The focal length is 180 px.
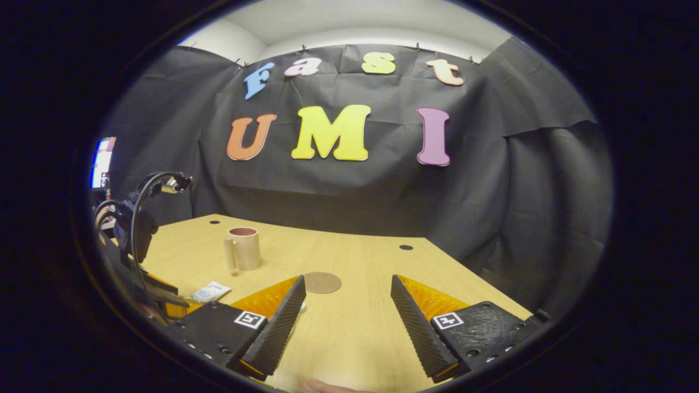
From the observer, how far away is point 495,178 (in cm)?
62.8

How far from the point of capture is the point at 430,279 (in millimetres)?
373

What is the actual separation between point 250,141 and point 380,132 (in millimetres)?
689

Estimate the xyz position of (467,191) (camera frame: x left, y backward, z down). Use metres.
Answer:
(-0.536, -0.687, -0.051)

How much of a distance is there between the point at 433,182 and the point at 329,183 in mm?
469

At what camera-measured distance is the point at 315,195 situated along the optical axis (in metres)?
0.770

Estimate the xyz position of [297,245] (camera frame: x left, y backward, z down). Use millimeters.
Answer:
(185, -561, 170)

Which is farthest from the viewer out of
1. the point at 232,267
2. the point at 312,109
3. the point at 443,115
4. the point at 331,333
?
the point at 312,109

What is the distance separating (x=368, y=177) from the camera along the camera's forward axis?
2.428ft

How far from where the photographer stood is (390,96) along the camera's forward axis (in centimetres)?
72.8

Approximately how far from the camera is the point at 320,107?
30.30 inches

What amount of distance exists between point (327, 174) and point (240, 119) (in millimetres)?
728

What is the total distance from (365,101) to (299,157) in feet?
1.520

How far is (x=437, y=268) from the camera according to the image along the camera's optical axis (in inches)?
17.07

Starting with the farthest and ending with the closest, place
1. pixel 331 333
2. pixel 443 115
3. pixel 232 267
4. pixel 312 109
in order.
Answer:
pixel 312 109 → pixel 443 115 → pixel 232 267 → pixel 331 333

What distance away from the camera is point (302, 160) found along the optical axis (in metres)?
0.776

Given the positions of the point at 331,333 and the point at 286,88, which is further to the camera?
the point at 286,88

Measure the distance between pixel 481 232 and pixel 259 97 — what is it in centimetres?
153.4

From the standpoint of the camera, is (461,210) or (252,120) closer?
(461,210)

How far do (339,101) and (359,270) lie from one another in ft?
2.818

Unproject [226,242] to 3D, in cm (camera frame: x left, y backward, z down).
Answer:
(25.8, -28.4, 9.5)

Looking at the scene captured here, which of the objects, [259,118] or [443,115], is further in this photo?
[259,118]

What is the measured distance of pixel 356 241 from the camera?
663 mm
